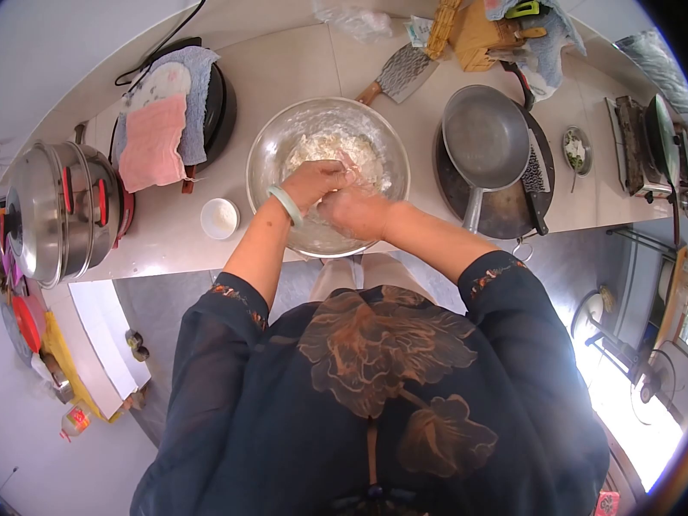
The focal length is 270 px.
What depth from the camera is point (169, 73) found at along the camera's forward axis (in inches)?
13.80

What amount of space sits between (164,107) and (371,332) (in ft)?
1.726

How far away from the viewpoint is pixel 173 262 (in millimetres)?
599

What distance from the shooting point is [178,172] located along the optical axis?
0.391 metres

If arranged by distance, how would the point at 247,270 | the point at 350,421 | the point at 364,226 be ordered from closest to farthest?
the point at 350,421 < the point at 247,270 < the point at 364,226

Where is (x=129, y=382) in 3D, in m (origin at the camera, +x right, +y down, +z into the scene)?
(-1.320, 0.807, 1.110)

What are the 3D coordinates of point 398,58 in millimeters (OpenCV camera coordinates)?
(137, -447, 465)

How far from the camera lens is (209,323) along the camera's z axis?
273 mm

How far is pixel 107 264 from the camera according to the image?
589mm

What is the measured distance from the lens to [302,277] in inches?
50.53

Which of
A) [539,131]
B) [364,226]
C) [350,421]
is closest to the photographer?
[350,421]

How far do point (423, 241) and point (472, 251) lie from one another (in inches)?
2.71

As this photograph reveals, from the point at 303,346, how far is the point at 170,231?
0.548 meters

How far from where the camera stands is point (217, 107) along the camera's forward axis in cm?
39.9

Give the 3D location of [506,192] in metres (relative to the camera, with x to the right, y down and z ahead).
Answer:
(0.363, -0.139, 0.491)

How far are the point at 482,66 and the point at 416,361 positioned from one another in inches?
24.56

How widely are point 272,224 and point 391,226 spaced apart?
0.162m

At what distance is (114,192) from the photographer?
42.4 cm

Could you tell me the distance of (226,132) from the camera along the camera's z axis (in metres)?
0.477

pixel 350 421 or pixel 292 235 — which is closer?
pixel 350 421

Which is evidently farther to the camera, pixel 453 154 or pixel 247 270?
pixel 453 154

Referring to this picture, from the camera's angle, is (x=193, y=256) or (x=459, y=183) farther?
(x=193, y=256)

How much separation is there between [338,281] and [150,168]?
588 mm
